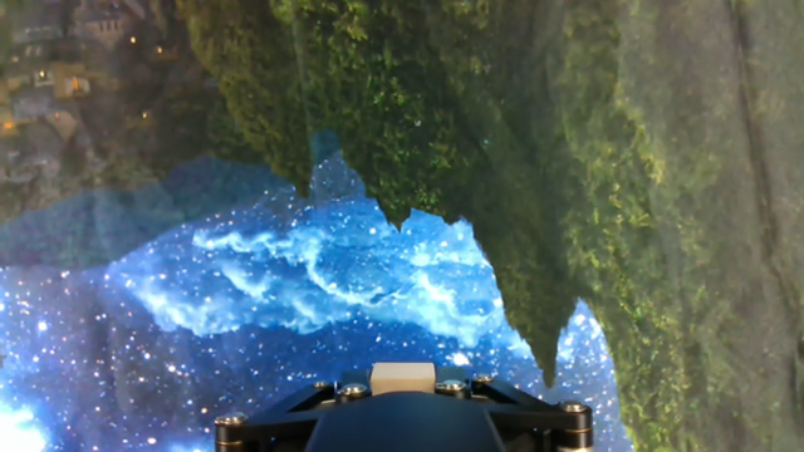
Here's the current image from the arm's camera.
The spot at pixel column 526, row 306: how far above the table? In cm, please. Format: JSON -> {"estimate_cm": 0.0}
